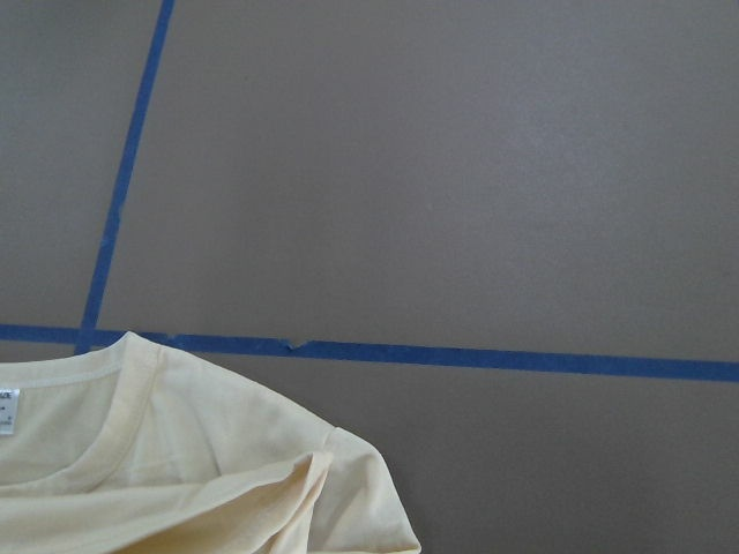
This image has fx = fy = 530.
If I'm looking through this camera, how far away is the surface at 196,429?
Roughly 28.9 cm

Pick the farther one: the surface at 243,411 or the surface at 124,174.
The surface at 124,174

Work out how far the surface at 170,414 is from the camera's viewpoint.
Roughly 29.6 cm

